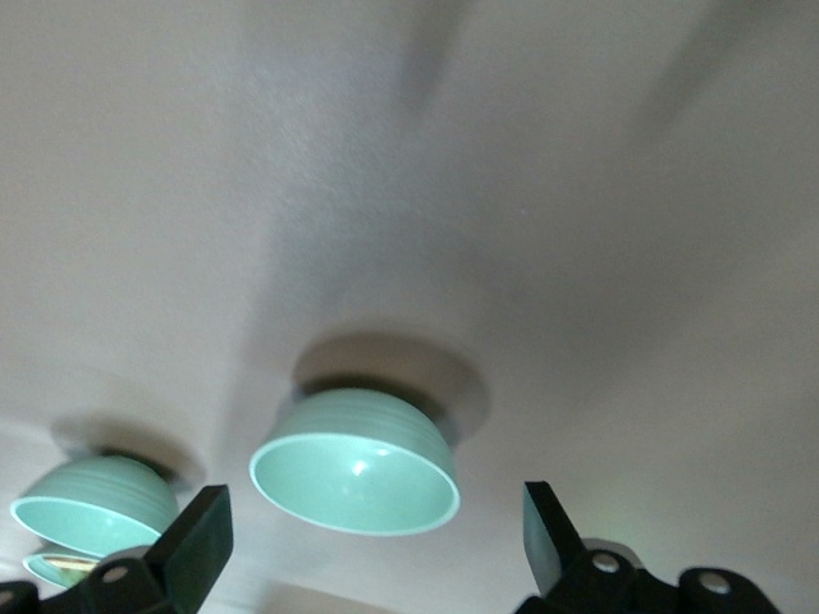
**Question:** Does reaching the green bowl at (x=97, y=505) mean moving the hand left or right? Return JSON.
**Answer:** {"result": "left"}

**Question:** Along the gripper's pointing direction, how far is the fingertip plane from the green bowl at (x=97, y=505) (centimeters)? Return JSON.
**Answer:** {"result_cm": 21.0}

